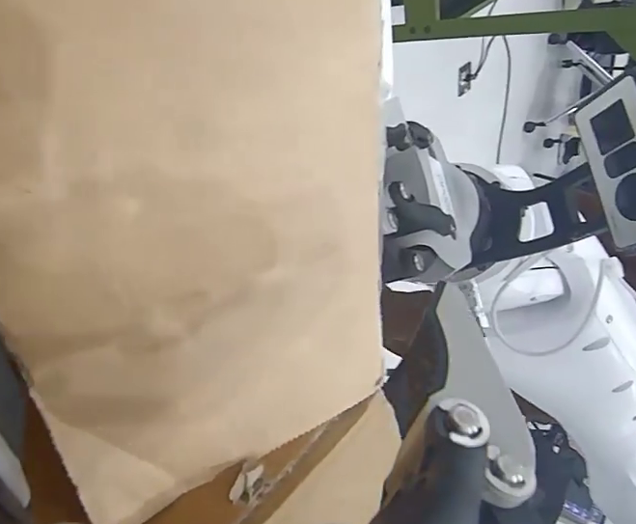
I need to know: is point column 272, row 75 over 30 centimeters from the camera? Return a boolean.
False

